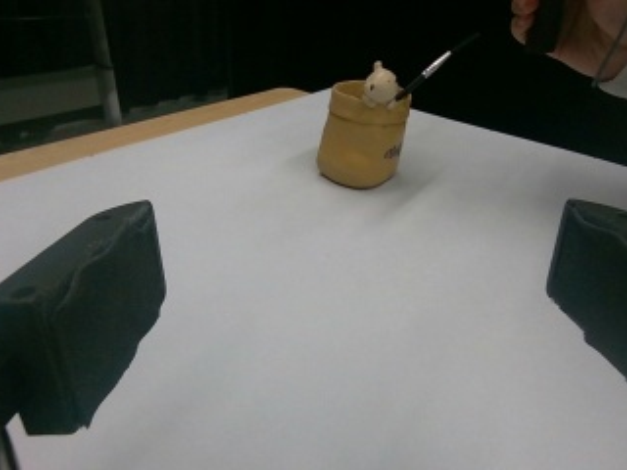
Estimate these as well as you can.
### Which has the larger distance to the camera, the pot near x=361, y=138 or point x=130, y=290?
the pot near x=361, y=138

### Let me know the depth of point x=434, y=251.
roughly 310 millimetres

### Say whether point x=240, y=314 sits closer to the lens than point x=549, y=181 does. Write 1 for yes and 0 for no.
1

### Which is closer: point x=206, y=83, point x=363, y=169?
point x=363, y=169

### Can you estimate how far point x=363, y=169 is from the pot near x=361, y=138?
roughly 27 millimetres

